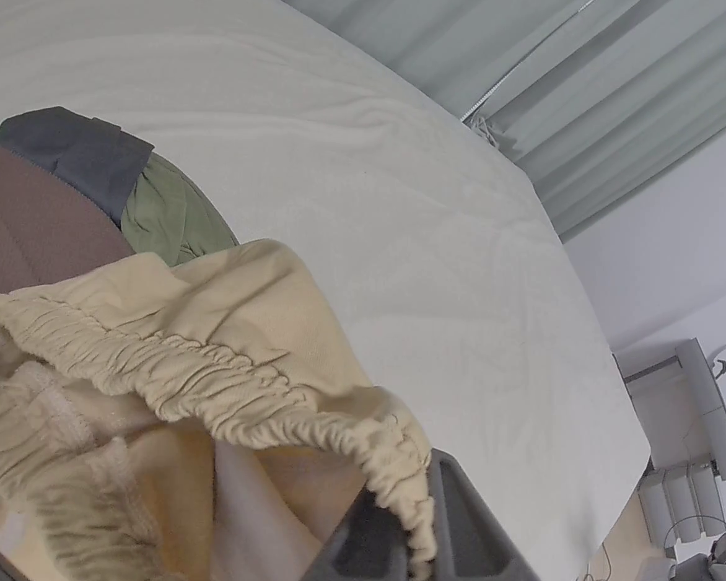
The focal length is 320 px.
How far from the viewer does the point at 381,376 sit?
350 mm

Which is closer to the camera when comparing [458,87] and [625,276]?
[458,87]

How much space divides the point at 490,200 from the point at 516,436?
679mm

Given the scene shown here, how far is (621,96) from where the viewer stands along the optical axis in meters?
1.057

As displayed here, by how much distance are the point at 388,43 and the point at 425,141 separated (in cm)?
48.9

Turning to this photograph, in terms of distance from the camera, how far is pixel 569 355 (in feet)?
2.277

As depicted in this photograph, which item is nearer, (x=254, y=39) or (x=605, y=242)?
(x=254, y=39)

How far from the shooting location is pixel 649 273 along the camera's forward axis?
161.7 centimetres

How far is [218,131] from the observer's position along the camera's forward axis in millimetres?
370

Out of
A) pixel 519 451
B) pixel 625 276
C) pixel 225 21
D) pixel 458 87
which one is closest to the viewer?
pixel 519 451

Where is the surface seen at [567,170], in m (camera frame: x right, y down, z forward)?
(1.109, -0.675, 1.482)

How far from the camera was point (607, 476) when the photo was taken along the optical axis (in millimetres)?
549

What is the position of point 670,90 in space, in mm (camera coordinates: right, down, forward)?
(1477, -1009, 967)

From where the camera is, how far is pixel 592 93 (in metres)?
1.044

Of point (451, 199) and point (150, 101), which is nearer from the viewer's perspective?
point (150, 101)

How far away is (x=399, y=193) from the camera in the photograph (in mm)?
562

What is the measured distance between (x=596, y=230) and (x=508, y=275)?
1766 mm

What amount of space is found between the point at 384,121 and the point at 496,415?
25.72 inches

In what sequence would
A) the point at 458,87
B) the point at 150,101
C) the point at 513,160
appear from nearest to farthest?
the point at 150,101 → the point at 458,87 → the point at 513,160

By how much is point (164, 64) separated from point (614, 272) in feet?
8.072

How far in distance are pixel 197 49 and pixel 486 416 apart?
2.360 feet

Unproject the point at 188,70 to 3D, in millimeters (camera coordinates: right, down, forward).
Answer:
(-261, -309, 382)

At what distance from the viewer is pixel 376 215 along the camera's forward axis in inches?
19.15
